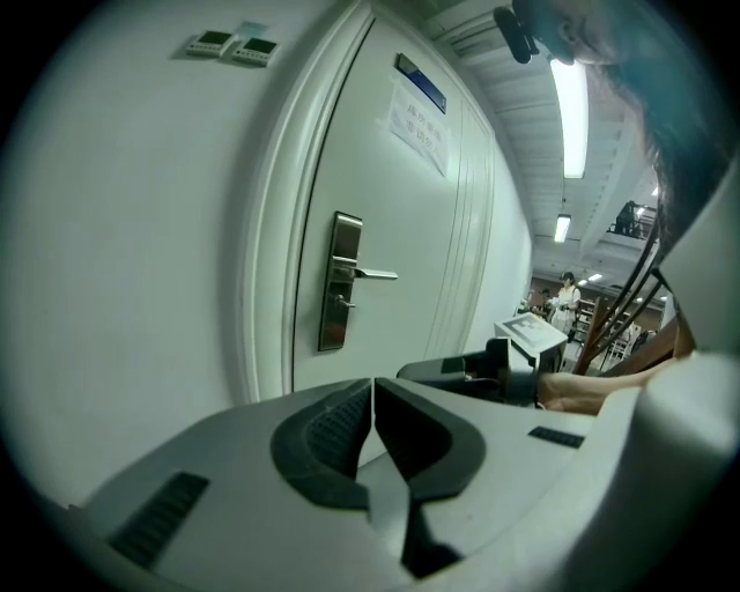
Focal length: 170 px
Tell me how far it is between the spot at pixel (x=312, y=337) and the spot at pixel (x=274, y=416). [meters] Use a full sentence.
Taking depth into account, the spot at pixel (x=312, y=337) and the spot at pixel (x=274, y=416) are 0.345 m apart.
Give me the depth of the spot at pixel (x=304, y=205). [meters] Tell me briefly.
The depth of the spot at pixel (x=304, y=205) is 0.307 m.
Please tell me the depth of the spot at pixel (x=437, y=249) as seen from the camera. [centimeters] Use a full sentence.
The camera sees the spot at pixel (x=437, y=249) at a depth of 60.0 cm.
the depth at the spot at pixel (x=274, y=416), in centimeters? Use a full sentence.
From the viewpoint of this photo, the spot at pixel (x=274, y=416) is 5.8 cm away.
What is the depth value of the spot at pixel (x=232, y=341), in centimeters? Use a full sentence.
The distance between the lens and the spot at pixel (x=232, y=341) is 27.6 cm.
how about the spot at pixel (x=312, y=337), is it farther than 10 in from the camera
yep
